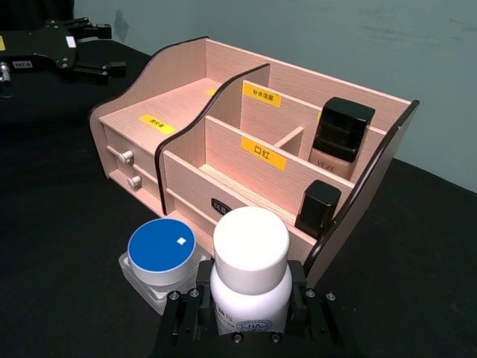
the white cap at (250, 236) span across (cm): 3.0
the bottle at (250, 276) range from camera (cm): 11.7
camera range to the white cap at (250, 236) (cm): 12.6
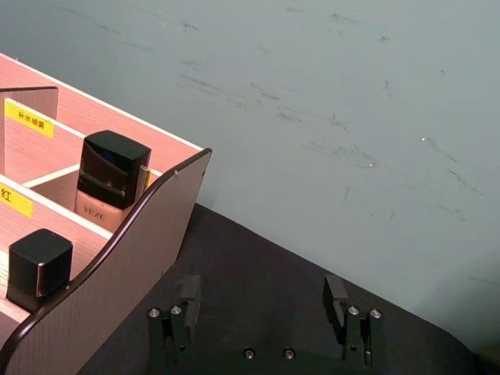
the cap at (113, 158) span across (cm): 3.9
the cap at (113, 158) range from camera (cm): 19.7
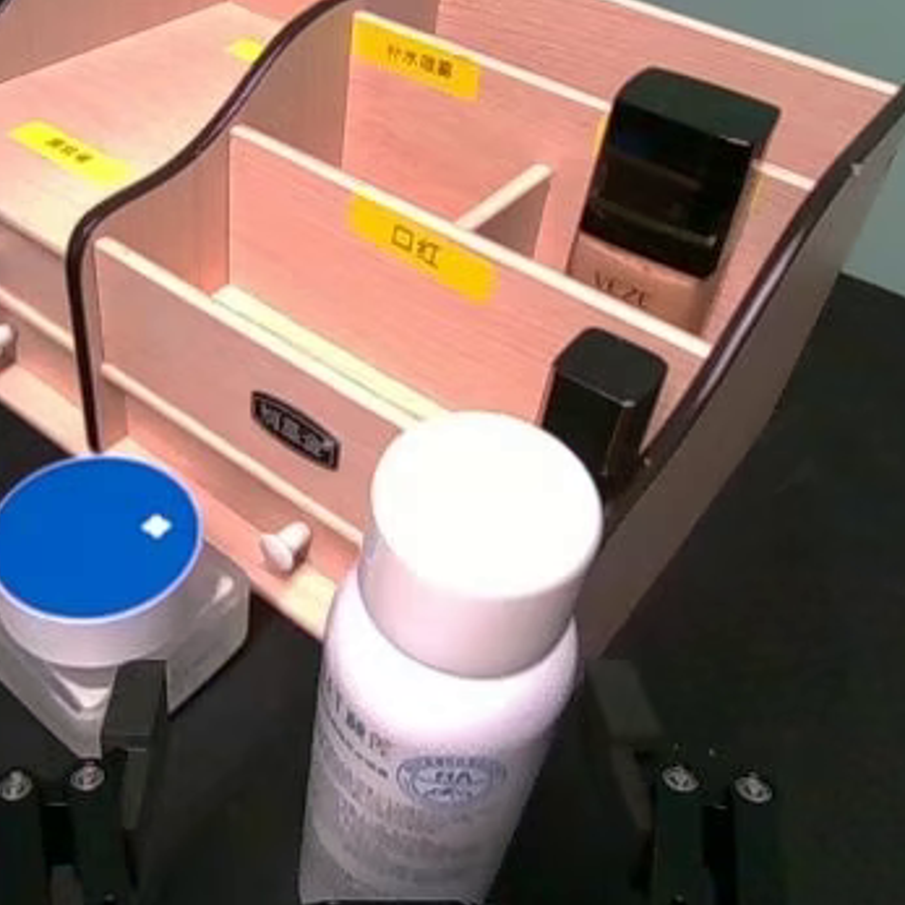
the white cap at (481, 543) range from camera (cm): 15.2
